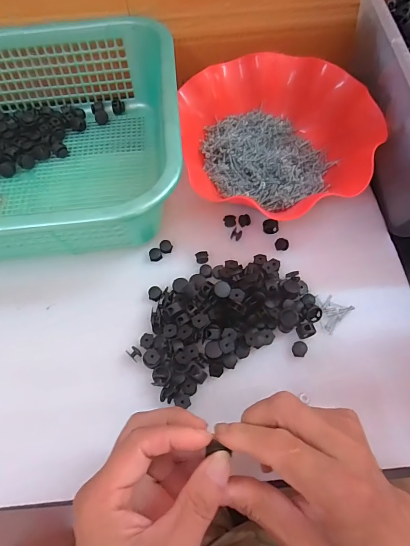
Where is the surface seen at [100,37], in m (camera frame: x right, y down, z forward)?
(-0.127, -0.287, 0.423)

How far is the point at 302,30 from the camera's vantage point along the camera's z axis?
1.433 feet

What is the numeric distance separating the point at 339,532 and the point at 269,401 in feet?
0.245

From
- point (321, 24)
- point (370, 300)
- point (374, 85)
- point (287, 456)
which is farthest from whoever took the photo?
point (321, 24)

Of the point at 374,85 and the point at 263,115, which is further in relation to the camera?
the point at 263,115

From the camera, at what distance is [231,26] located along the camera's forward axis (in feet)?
1.453

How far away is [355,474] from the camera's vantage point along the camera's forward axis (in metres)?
0.191

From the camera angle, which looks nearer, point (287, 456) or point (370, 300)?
point (287, 456)

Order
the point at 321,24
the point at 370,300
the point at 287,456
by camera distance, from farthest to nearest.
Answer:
the point at 321,24 → the point at 370,300 → the point at 287,456

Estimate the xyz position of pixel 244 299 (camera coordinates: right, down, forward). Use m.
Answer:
(0.037, 0.025, 0.327)

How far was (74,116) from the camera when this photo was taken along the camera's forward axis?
458mm

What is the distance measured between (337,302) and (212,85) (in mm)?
293

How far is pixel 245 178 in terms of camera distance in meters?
0.391

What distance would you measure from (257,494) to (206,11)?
0.508 meters

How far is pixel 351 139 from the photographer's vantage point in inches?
15.27

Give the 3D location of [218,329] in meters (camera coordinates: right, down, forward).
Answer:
(0.013, 0.053, 0.322)

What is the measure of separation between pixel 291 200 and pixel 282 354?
0.159 metres

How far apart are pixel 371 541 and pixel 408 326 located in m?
0.198

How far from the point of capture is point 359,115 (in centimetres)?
37.9

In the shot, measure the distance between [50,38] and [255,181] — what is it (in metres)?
0.303

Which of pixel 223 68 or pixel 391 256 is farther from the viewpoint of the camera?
pixel 223 68

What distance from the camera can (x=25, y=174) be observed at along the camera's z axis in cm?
43.0

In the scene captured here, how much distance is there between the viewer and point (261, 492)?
0.214m
